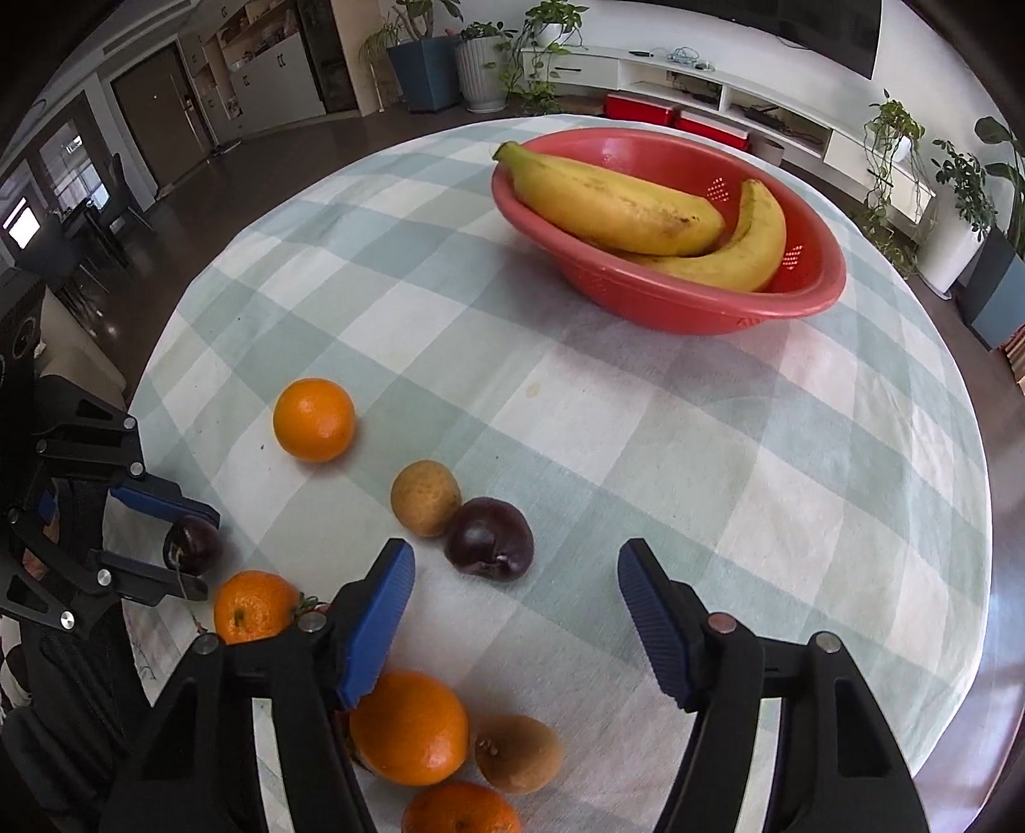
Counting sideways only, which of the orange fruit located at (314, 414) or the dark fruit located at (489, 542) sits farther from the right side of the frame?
the orange fruit

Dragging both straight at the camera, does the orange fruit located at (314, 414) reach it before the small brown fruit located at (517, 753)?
no

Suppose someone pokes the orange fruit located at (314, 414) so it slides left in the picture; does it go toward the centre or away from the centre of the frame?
away from the centre

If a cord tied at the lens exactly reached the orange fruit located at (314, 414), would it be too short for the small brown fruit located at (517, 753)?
no

